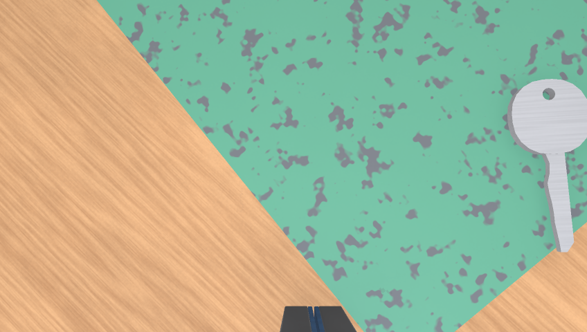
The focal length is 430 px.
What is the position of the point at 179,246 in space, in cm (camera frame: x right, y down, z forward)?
(-3.9, 2.8, 14.8)

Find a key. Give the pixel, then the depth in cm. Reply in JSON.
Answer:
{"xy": [551, 140], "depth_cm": 13.9}

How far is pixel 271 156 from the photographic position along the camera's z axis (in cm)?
14.8

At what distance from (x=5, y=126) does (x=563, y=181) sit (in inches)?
7.63

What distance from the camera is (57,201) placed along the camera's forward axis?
0.499 feet

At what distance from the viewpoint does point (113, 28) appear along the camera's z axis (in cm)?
15.6

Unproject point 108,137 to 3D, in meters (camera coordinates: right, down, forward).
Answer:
(-0.066, -0.010, 0.153)

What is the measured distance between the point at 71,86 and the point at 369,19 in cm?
11.0

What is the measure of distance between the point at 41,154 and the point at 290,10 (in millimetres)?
103

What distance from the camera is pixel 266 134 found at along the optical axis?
14.9cm

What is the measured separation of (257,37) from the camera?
0.500 ft

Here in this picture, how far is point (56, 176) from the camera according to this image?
6.01 inches

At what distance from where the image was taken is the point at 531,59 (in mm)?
146

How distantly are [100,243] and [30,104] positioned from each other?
0.058 m

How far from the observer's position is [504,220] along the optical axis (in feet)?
0.465
